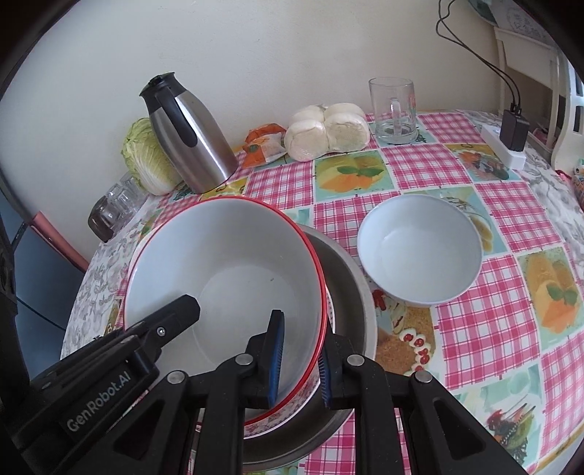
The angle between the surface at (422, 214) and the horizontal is 49 deg.
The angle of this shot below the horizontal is 47 deg.
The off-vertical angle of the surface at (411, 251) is 83 deg.
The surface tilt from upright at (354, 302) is 67 deg.
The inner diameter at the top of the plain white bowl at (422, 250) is 4 in.
